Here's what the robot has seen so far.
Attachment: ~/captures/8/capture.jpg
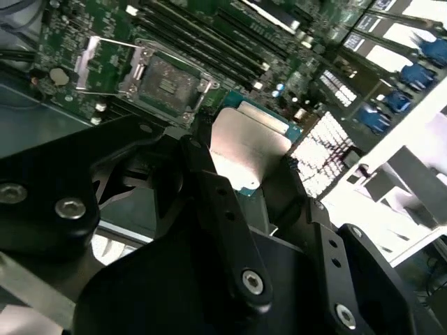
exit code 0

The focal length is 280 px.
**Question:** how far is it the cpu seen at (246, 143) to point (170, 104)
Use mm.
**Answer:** approximately 211 millimetres

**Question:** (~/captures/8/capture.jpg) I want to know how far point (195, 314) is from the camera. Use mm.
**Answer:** approximately 59 millimetres

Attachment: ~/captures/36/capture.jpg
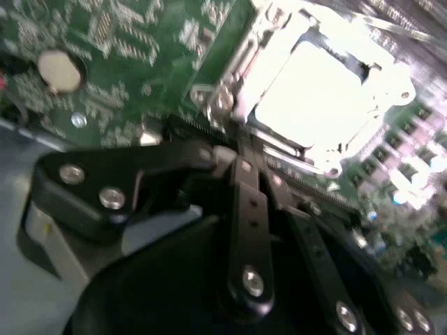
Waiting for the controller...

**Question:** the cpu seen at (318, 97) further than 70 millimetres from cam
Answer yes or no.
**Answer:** yes

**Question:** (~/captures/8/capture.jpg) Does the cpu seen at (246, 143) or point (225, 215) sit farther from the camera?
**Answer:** the cpu seen at (246, 143)

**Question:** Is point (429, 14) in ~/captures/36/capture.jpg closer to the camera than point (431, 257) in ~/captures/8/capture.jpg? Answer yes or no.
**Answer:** yes

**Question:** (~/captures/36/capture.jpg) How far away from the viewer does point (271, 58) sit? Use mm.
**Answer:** approximately 131 millimetres

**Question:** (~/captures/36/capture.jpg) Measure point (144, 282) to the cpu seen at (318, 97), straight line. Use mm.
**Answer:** approximately 119 millimetres

